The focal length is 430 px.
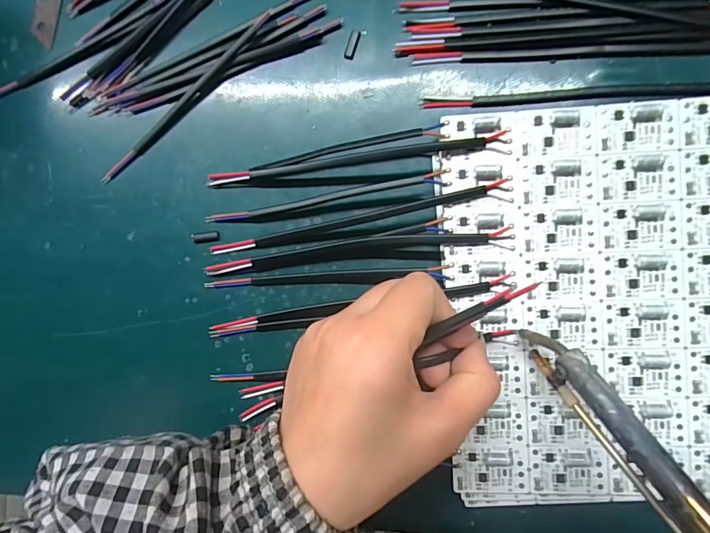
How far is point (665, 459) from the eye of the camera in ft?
0.561

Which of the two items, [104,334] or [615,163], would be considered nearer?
[615,163]

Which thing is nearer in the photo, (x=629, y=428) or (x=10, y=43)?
(x=629, y=428)

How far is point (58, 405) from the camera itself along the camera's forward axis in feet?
0.866

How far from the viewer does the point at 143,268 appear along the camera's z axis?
0.263 metres

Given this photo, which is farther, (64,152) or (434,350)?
(64,152)

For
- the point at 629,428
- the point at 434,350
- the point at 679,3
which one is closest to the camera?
the point at 629,428

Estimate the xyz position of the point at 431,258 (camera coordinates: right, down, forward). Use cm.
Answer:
(4.4, -0.5, 25.3)

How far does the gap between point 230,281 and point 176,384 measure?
0.074m

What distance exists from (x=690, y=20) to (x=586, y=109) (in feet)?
0.263

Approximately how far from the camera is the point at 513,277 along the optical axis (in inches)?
9.23

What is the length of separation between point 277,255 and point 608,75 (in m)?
0.214

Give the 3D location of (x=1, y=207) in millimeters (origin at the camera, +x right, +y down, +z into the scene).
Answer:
(-232, -39, 271)

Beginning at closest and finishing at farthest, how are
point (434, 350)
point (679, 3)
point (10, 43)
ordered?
point (434, 350)
point (679, 3)
point (10, 43)

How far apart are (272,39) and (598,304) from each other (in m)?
0.238

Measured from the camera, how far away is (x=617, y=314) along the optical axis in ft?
0.758

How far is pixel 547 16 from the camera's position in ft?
0.797

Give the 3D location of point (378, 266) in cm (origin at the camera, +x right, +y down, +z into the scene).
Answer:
(1.4, 0.0, 25.6)

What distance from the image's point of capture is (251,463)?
195 mm

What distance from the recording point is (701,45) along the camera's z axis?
0.239 metres

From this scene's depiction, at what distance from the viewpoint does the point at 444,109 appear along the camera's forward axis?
0.251 meters

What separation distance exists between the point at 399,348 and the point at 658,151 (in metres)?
0.175

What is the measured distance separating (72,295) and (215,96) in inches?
6.08
